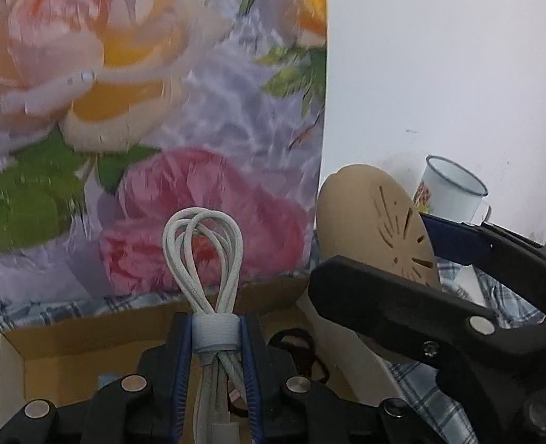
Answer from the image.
Which one is more in the foreground, point [335, 42] or point [90, 89]?
point [90, 89]
Less than 120 centimeters from the camera: is that where point [400, 181] is?
yes
How far would I have to move to get from point [38, 292] to point [335, 42] in a straight line (cm)?
39.0 centimeters
Determine whether point [10, 317] is positioned farther from the camera than point [295, 301].
no
Where along the depth axis is point [38, 292], counting from the camera (cm)?
20.9 centimeters
Depth of point [58, 221] from the viewer (cm)?
20.1 centimeters
Please determine how far apart point [295, 301] and point [90, 89] are. (Unit: cm)
23.0 centimeters
